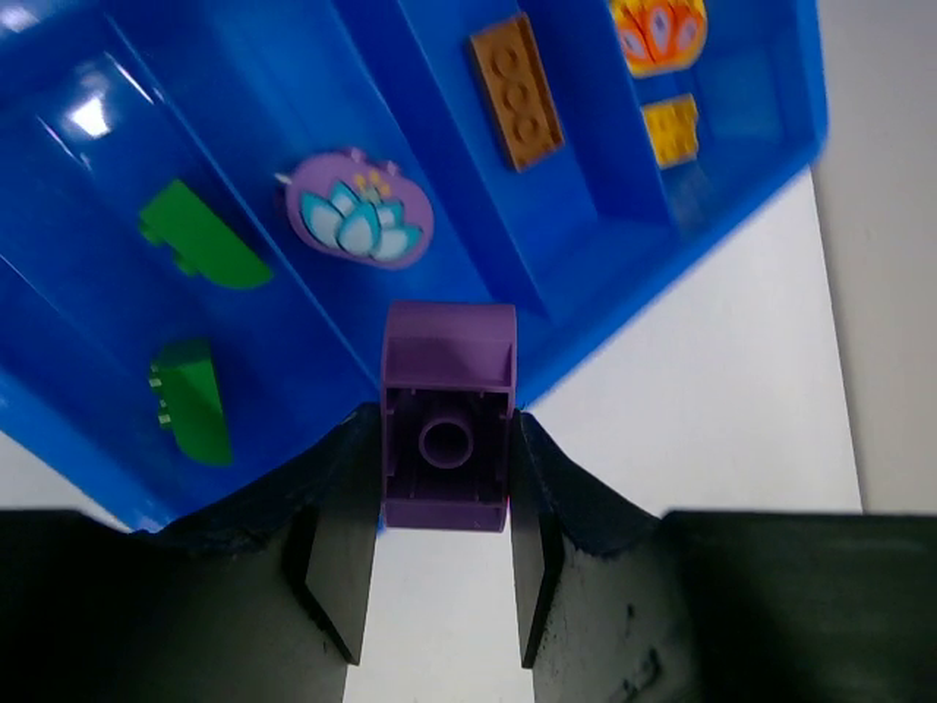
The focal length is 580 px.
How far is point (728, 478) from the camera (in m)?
0.485
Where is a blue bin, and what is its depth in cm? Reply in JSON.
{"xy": [215, 94], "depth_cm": 22.4}
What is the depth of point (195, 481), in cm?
23.1
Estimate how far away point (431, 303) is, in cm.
14.4
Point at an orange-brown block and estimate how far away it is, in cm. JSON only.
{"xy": [505, 47], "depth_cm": 26.3}
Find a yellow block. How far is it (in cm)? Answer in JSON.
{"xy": [671, 117], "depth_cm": 30.9}
